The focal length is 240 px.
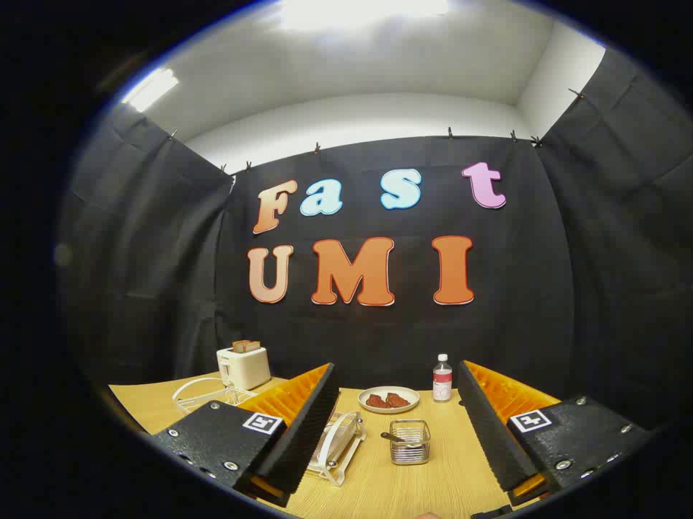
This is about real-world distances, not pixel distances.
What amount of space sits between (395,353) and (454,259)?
1.534 ft

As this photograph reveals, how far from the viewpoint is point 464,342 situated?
2.402ft

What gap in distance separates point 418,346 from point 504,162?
1.071 m

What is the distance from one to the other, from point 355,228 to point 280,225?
1.385ft

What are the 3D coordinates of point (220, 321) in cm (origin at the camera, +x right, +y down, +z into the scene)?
(-70.5, 36.7, 111.8)

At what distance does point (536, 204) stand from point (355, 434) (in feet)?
3.804

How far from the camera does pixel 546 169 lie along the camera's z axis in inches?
31.25

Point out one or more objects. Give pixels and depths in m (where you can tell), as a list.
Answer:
- small wire basket (409, 441)
- small bottle (442, 378): 0.559 m
- clear dish rack (341, 461)
- white toaster (244, 366): 0.662 m
- wooden table (390, 491)
- white dish (388, 398): 0.598 m

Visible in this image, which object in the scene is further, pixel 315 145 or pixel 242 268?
pixel 315 145

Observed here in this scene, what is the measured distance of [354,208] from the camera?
106.2cm

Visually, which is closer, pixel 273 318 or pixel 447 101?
pixel 273 318

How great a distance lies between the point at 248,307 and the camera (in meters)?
1.120

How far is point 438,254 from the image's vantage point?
861 mm

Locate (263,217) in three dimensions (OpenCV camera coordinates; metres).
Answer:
(-0.475, -0.268, 1.255)

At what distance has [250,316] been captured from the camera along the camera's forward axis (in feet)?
3.616

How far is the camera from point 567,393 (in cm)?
45.0

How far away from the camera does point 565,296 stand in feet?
1.986

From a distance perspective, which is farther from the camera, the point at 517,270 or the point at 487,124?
the point at 487,124
